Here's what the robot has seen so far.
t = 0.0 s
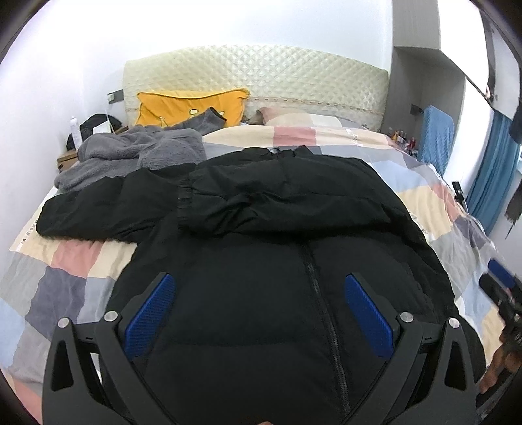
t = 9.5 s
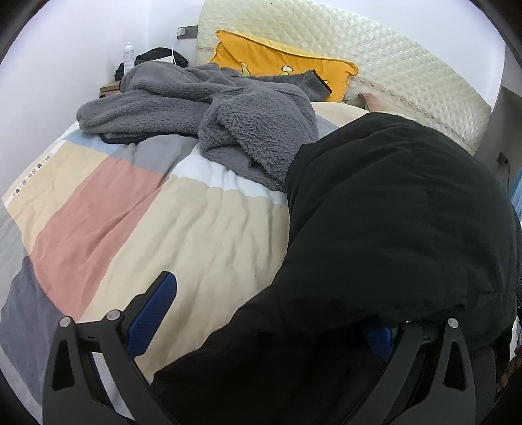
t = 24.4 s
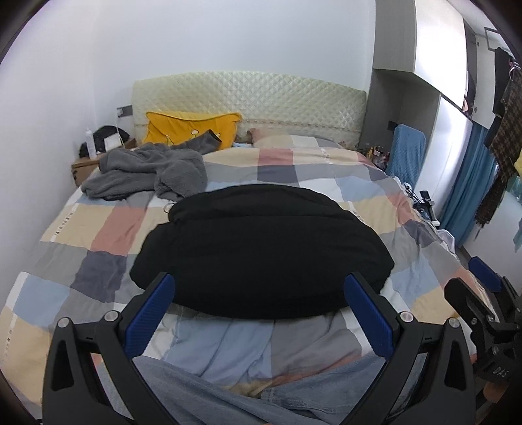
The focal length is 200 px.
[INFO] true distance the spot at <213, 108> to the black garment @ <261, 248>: 112.6 cm
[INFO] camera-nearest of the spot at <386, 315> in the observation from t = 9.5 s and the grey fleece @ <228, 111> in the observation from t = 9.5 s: The spot at <386, 315> in the observation from t = 9.5 s
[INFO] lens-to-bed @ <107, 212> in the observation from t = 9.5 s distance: 20.2 cm
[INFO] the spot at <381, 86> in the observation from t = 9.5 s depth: 64.2 cm
